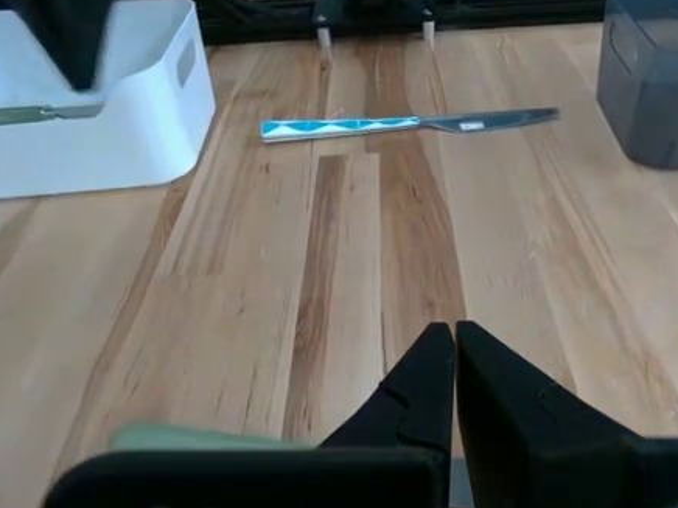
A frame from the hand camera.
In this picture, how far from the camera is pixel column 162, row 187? I'd estimate 372mm.
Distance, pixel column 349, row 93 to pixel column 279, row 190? Best guess: 139mm.
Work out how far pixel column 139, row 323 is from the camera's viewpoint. Roughly 282mm from the viewpoint.
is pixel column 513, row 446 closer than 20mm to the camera No
